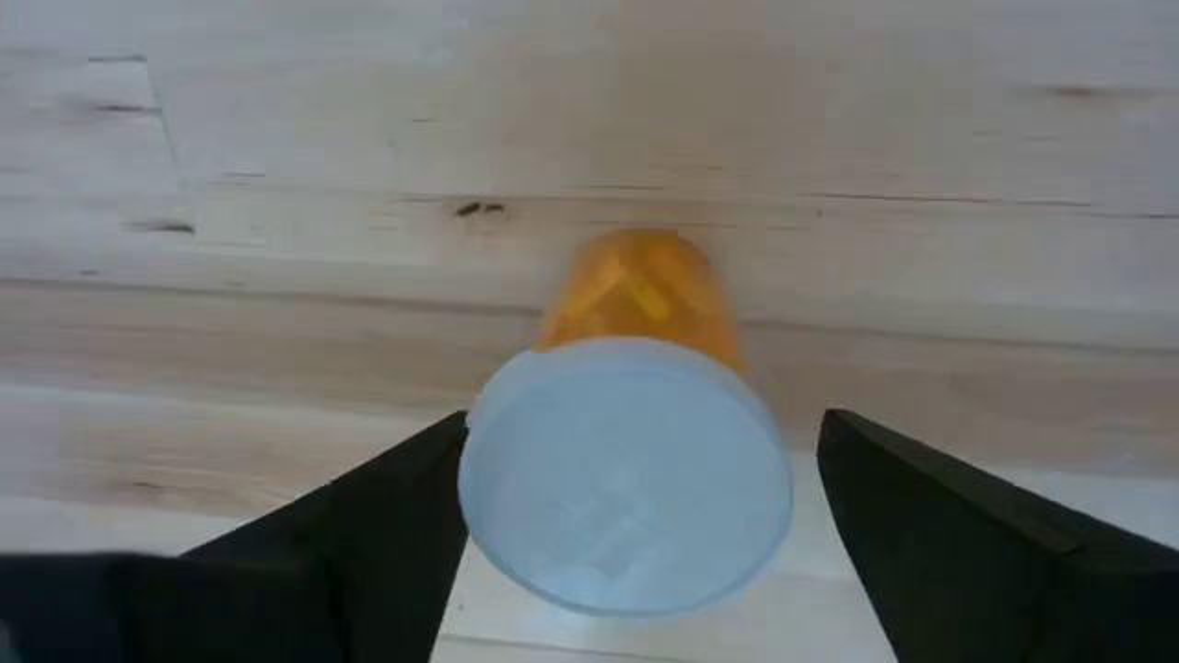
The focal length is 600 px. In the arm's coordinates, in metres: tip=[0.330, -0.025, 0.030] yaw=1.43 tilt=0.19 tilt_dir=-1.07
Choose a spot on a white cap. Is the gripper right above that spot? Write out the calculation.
White cap: at (627, 474)
Spot straight below the gripper: (656, 437)
Gap right in the picture: about -0.002 m
Gap up in the picture: about 0.016 m (as if seen from straight overhead; perspective puts the point's pixel below the landing spot)
Picture right, in the arm's axes = (cos(yaw), sin(yaw)) = (cos(1.43), sin(1.43)) = (0.140, 0.990)
Picture up, in the arm's axes = (-sin(yaw), cos(yaw)) = (-0.990, 0.140)
Move = gap right * picture right + gap up * picture up = -0.002 * (0.140, 0.990) + 0.016 * (-0.990, 0.140) = (-0.016, 0.000) m
New position = tip + move = (0.330, -0.025) + (-0.016, 0.000) = (0.314, -0.025) m
Distance to move = sqrt((-0.016)^2 + 0.000^2) = 0.016 m
Lined up (within 0.02 m)? 0.016 < 0.02, so yes
